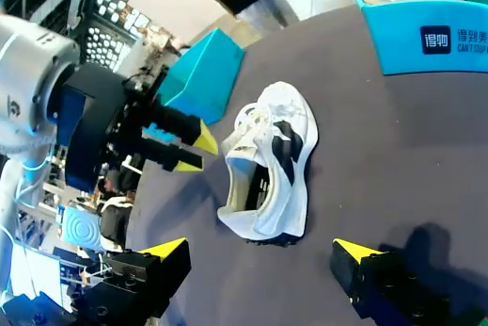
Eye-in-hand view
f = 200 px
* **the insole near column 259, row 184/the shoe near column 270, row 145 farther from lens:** the insole
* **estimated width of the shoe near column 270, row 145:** 11.9 cm
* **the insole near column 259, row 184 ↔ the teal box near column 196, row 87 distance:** 31.9 cm
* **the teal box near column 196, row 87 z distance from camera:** 45.3 cm
